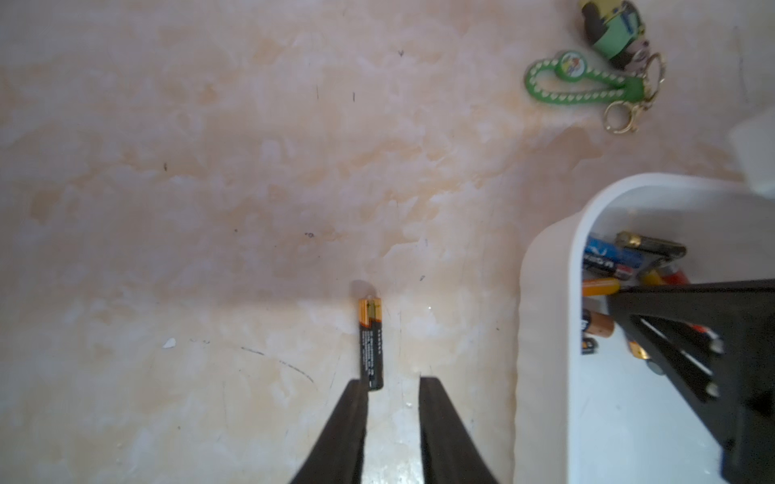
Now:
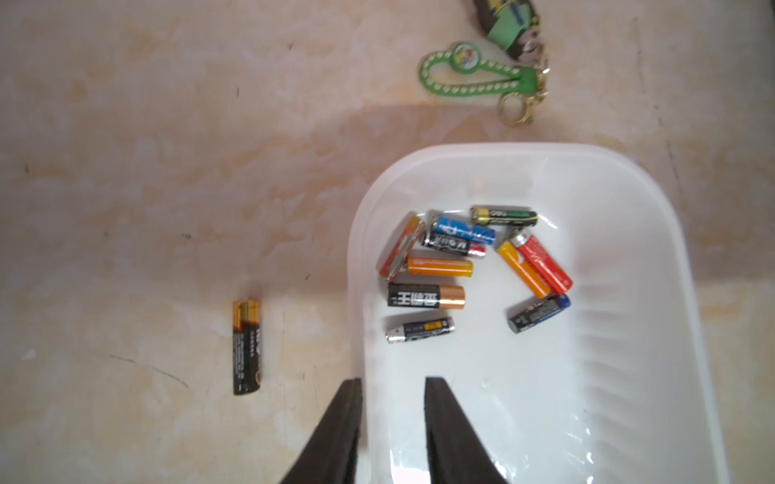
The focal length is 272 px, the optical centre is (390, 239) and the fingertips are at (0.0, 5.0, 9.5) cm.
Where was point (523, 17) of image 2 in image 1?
[632, 26]
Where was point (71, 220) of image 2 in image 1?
[204, 216]
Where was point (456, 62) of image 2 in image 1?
[563, 70]
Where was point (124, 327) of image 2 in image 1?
[254, 321]
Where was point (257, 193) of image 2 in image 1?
[373, 195]
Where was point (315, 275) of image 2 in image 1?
[429, 276]
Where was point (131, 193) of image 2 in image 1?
[258, 192]
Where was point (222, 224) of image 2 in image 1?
[342, 224]
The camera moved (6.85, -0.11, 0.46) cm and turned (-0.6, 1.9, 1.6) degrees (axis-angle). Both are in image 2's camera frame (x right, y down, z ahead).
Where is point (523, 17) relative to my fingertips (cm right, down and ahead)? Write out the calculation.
Same point in image 1: (632, 26)
Lens distortion: small
With the camera's turn undone = (632, 26) rotated by (0.6, -1.9, -1.6) degrees = (612, 21)
Parallax in x = 612 - 523 = 89 px
Pixels from centre = 612 - 390 = 222 px
Depth = (focal length × move right - pixels from centre × move ahead) / parallax = (272 × 6.85 - 222 × 0.46) / 89 = (1863.2 - 102.12) / 89 = 1761.08 / 89 = 19.8 cm
Right of the camera ≈ 9.7 cm
Down from the camera ≈ -15.1 cm
From the fingertips = (right, down, depth) - fingertips = (9.7, -15.1, 19.8) - (0.0, 5.0, 9.5) = (9.7, -20.1, 10.3) cm
Between the fingers? no
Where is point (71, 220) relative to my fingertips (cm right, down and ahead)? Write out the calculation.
Same point in image 1: (204, 216)
Lens distortion: small
With the camera's turn undone = (204, 216) rotated by (0.6, -1.9, -1.6) degrees = (190, 218)
Parallax in x = 190 - 71 = 119 px
Pixels from centre = 190 - 390 = -200 px
Depth = (focal length × move right - pixels from centre × move ahead) / parallax = (272 × 6.85 - (-200) × 0.46) / 119 = (1863.2 - (-92)) / 119 = 1955.2 / 119 = 16.4 cm
Right of the camera = (x - centre x) × depth / focal length = (71 - 390) × 16.4 / 272 = -19.2 cm
Down from the camera = (y - centre y) × depth / focal length = (220 - 239) × 16.4 / 272 = -1.1 cm
From the fingertips = (right, down, depth) - fingertips = (-19.2, -1.1, 16.4) - (0.0, 5.0, 9.5) = (-19.2, -6.1, 6.9) cm
Between the fingers? no
